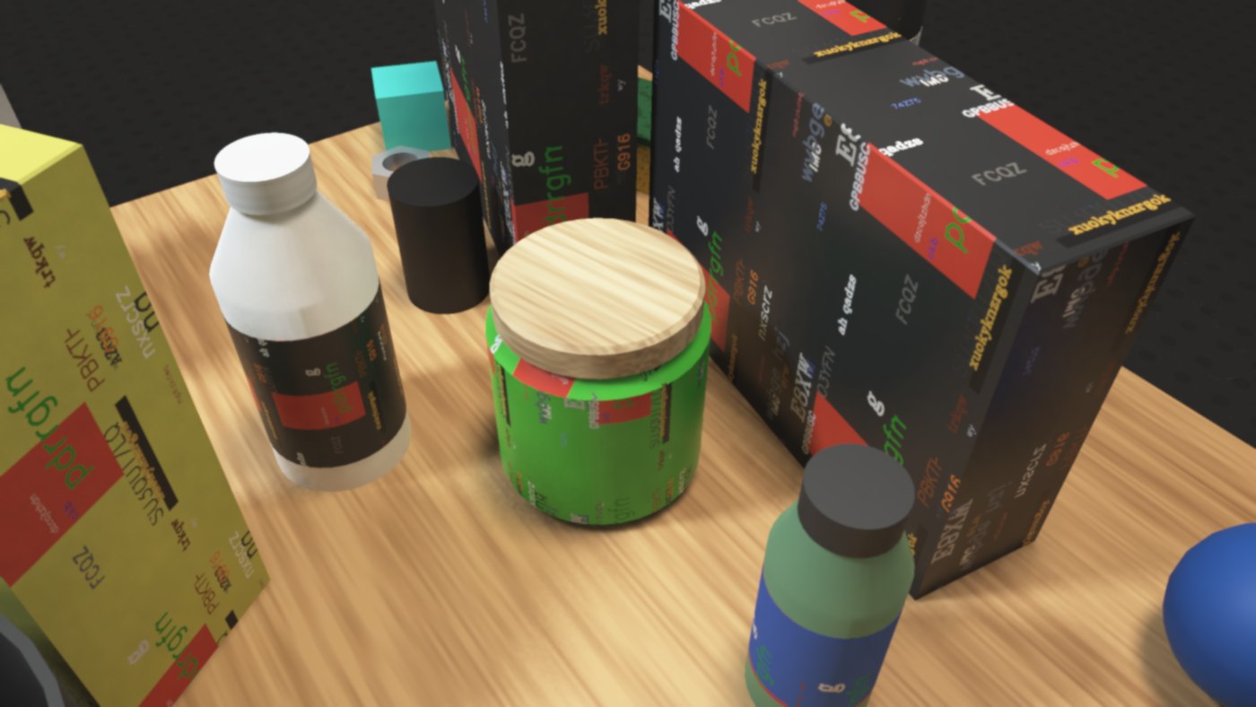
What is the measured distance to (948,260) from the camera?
10.99 inches

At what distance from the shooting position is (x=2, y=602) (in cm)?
25.7

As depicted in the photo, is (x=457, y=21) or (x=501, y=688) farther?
(x=457, y=21)

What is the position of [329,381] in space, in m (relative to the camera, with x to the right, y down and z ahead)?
(-0.110, 0.010, 0.351)

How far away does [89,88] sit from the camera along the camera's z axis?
203.8 centimetres

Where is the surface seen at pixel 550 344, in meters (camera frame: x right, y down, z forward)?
(-0.026, -0.003, 0.317)

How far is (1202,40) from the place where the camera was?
2.245 metres

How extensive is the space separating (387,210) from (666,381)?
0.888 feet

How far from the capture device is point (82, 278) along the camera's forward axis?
0.242 m

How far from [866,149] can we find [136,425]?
23.2cm

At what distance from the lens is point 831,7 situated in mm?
371

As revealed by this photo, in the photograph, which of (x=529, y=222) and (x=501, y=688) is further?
(x=529, y=222)

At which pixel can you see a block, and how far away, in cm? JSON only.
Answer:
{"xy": [412, 107], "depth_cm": 56.2}

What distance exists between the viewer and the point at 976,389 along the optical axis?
0.286m

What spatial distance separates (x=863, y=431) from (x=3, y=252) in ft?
0.882

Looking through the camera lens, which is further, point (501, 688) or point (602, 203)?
point (602, 203)

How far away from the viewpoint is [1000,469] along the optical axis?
0.316m

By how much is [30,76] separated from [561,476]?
2234 millimetres
